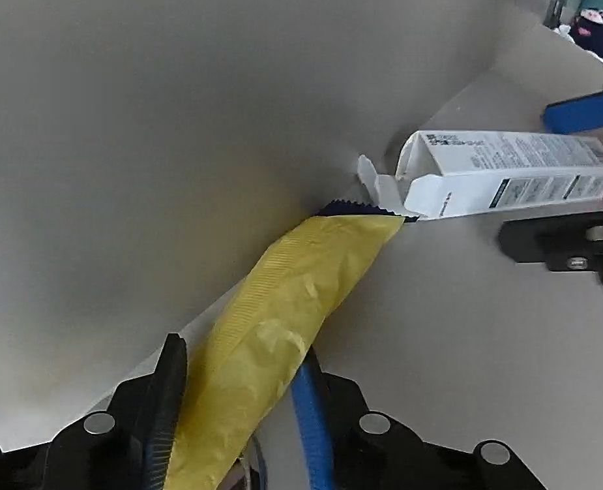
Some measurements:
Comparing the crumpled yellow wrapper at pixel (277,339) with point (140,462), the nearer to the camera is point (140,462).
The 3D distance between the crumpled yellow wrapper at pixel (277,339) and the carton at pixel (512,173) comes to 13.1 centimetres.
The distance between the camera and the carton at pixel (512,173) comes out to 16.4 centimetres.
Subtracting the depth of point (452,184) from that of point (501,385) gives -2.9 centimetres.
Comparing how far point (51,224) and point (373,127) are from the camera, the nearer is point (51,224).
